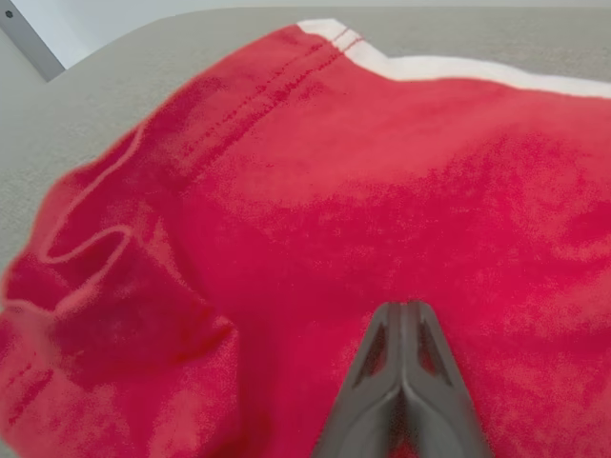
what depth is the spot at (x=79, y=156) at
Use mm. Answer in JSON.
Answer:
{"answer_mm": 348}
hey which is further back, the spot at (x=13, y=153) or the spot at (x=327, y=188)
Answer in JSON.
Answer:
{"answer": "spot at (x=13, y=153)"}
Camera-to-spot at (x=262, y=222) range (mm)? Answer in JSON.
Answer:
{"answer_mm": 137}
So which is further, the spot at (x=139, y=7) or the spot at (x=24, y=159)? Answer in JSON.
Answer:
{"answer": "spot at (x=139, y=7)"}
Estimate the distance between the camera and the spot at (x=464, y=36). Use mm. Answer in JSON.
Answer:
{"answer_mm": 280}
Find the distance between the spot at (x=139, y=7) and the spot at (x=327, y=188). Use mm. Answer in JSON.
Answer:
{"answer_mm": 809}
